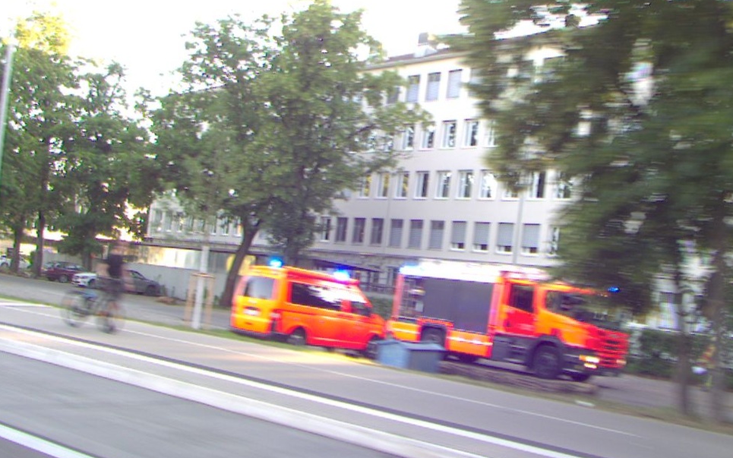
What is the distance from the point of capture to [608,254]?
13.3 metres

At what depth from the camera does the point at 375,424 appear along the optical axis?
8.54 meters

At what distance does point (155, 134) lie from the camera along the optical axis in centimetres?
4198

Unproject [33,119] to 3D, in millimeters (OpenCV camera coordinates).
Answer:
(-25753, -8028, 61182)

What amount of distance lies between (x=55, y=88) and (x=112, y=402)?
5733 centimetres

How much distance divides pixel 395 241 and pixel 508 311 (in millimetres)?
30209

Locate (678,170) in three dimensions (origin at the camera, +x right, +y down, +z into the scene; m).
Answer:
(5.61, -1.00, 13.30)

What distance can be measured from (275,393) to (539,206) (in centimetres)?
3622

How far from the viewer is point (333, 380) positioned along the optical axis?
11.7 m

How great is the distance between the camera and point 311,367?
508 inches

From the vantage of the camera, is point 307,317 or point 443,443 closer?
point 443,443

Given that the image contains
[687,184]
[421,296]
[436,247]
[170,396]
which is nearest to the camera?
[170,396]

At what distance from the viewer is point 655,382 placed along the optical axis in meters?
26.5

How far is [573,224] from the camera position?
47.4ft

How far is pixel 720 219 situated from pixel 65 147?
2235 inches

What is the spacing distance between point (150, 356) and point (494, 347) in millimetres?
13008

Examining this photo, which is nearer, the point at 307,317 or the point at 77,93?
the point at 307,317

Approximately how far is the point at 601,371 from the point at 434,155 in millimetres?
30806

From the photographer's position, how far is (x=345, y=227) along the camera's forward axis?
56.1 m

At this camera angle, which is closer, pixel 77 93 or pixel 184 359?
pixel 184 359

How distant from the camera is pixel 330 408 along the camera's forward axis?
9230 mm

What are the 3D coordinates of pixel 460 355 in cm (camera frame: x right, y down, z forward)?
(317, 405, 2468)

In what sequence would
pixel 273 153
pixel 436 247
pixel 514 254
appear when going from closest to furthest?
pixel 273 153, pixel 514 254, pixel 436 247
